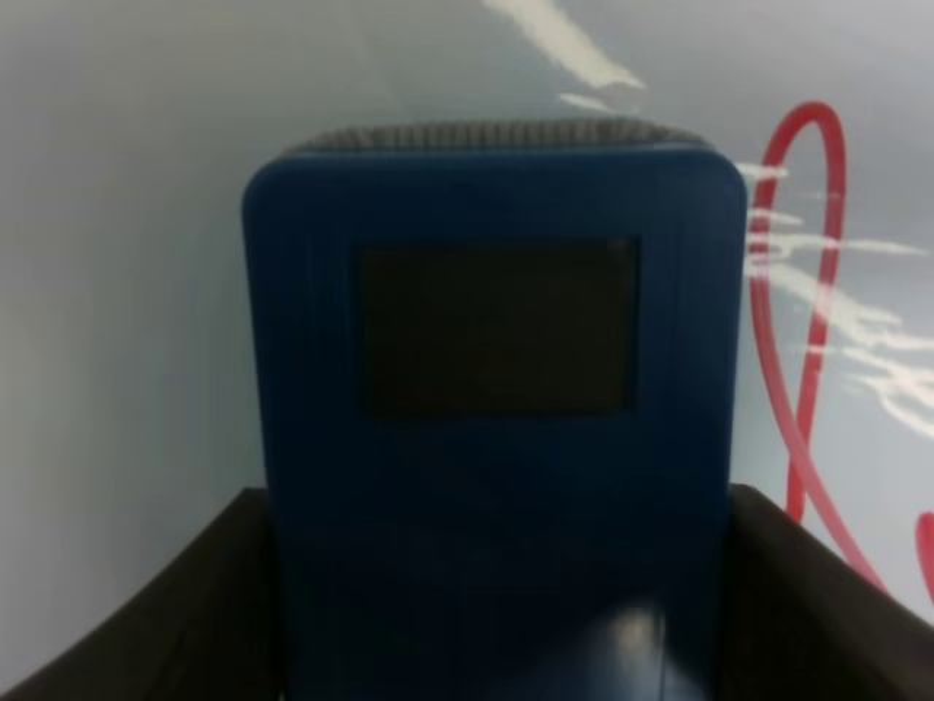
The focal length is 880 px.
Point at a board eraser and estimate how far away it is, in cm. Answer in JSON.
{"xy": [496, 396], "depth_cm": 10.7}
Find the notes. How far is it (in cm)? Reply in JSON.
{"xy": [813, 368], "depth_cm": 13.9}
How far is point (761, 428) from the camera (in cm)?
14.1
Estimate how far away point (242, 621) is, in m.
0.109
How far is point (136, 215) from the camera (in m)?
0.136
